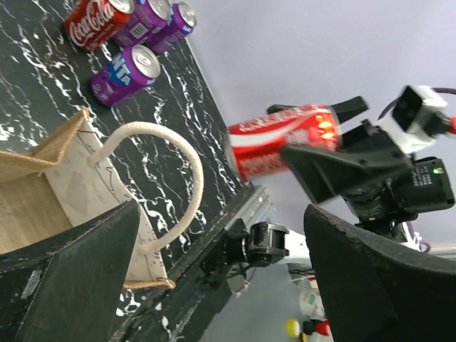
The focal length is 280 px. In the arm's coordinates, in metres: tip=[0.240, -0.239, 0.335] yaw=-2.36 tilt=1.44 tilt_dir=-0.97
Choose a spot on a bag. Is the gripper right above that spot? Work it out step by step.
Bag: pixel (58, 185)
Spot straight below the gripper: left of the image
Offset right in the image ≈ 0.027 m
Offset up in the image ≈ 0.100 m
Image right, in the arm's axes = (cos(yaw), sin(yaw)) = (cos(-2.36), sin(-2.36)) = (-0.710, -0.704)
Image up, in the arm's axes = (-sin(yaw), cos(yaw)) = (0.704, -0.710)
Move = offset right · image right + offset up · image up = 0.027 · (-0.710, -0.704) + 0.100 · (0.704, -0.710) = (0.051, -0.090) m
Goal = tip + move = (0.240, -0.239) + (0.051, -0.090) = (0.291, -0.329) m
Distance to move = √(0.051² + (-0.090)²) = 0.103 m
Lined up (within 0.02 m)? 0.103 ≥ 0.02, so no
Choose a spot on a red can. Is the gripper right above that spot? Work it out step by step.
Red can: pixel (95, 21)
Spot straight below the gripper: left of the image
Offset right in the image ≈ -0.011 m, after correcting for the viewing angle (in raw pixels, the point is right of the landing spot)
Offset up in the image ≈ 0.351 m
Image right, in the arm's axes = (cos(yaw), sin(yaw)) = (cos(-2.36), sin(-2.36)) = (-0.710, -0.704)
Image up, in the arm's axes = (-sin(yaw), cos(yaw)) = (0.704, -0.710)
Move = offset right · image right + offset up · image up = -0.011 · (-0.710, -0.704) + 0.351 · (0.704, -0.710) = (0.255, -0.241) m
Goal = tip + move = (0.240, -0.239) + (0.255, -0.241) = (0.495, -0.480) m
Distance to move = √(0.255² + (-0.241)²) = 0.351 m
Lined up (within 0.02 m)? 0.351 ≥ 0.02, so no
